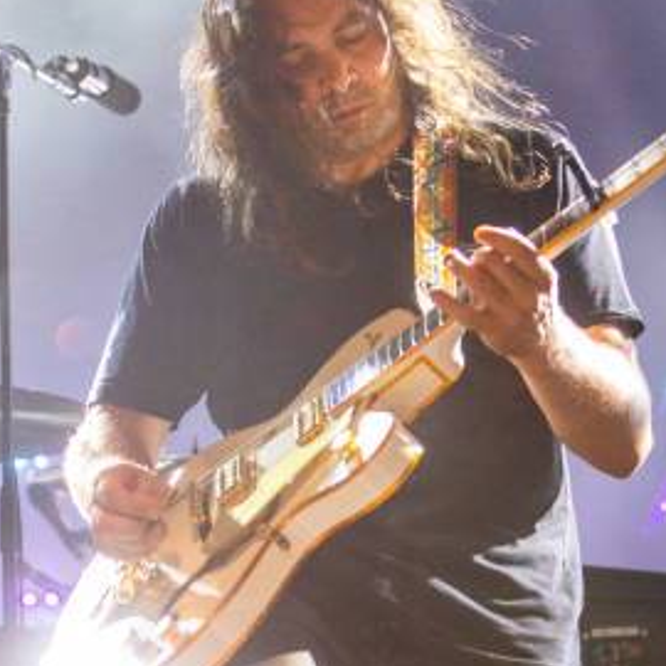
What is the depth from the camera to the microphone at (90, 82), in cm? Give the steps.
Edges: (42, 65), (141, 102)
Real size across the view ~ 23.0 cm
Apparent size = sqrt((141 - 42)**2 + (102 - 65)**2) = 106 px
Focal length ~ 1700 px
Depth = focal length * real size / apparent size = 1700 * 23.0 / 106 = 368.9 cm
